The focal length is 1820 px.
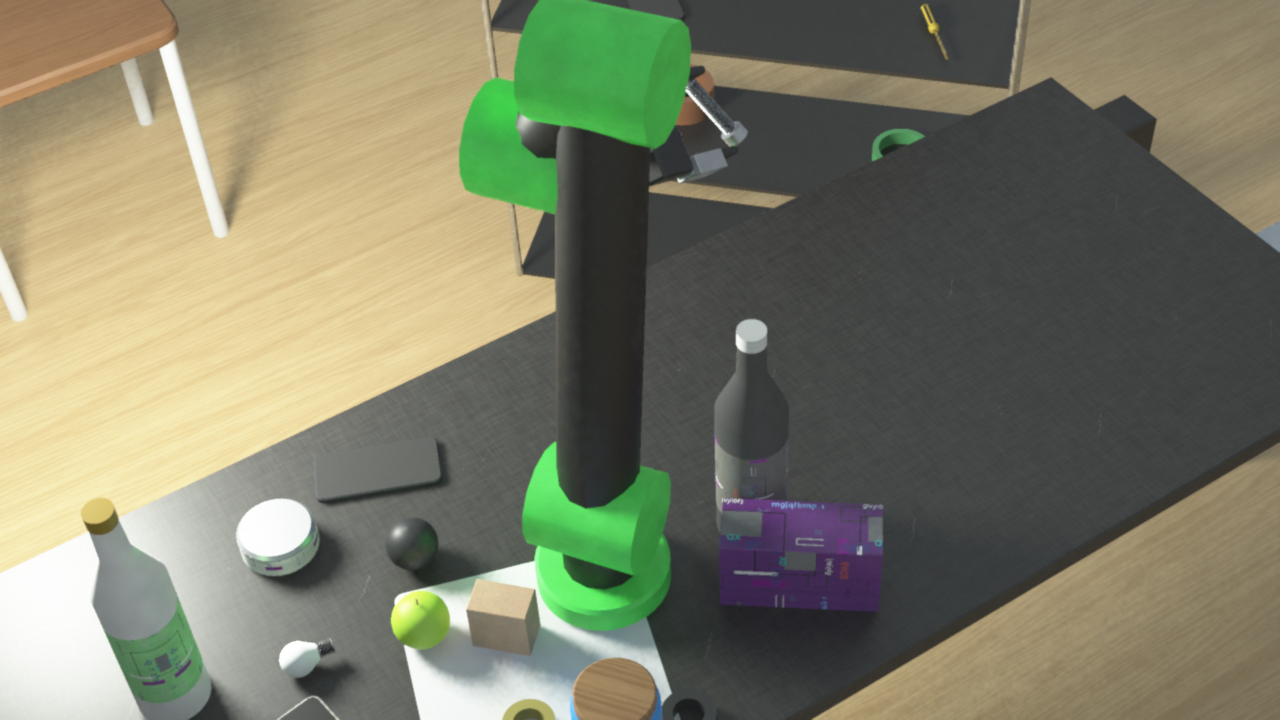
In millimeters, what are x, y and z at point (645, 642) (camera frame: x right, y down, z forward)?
(6, 292, 1888)

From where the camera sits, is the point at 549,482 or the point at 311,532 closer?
the point at 549,482

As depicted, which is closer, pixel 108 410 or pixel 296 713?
pixel 296 713

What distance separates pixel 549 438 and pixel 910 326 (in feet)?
1.495

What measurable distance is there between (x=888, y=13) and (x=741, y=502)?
1.164 metres

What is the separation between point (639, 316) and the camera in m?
1.688

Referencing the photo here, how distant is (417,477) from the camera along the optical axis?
2042 millimetres

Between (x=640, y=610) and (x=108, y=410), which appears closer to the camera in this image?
(x=640, y=610)

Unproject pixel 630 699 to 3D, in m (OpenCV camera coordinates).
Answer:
(-0.009, 0.317, 1.705)

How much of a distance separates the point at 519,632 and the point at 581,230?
46.6cm

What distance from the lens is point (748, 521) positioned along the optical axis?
186.6 centimetres

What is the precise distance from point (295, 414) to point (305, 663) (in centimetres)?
118.5

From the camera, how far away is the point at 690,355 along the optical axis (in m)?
2.162

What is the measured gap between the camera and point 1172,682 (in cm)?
257.8

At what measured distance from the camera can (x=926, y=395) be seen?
6.899 feet

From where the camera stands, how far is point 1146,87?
136.70 inches

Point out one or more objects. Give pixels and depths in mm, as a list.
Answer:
- bolt (716, 113): 1890 mm
- ball (412, 543): 1926 mm

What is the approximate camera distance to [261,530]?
6.452ft
